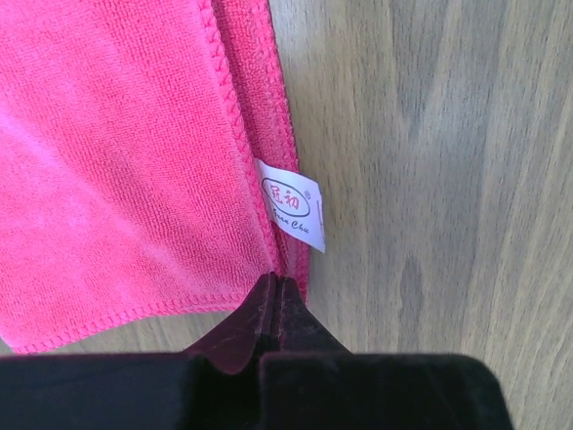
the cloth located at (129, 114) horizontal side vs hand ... Left
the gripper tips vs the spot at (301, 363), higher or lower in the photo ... Higher
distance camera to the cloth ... 0.12 m
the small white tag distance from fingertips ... 0.04 m
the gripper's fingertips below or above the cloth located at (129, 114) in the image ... Below
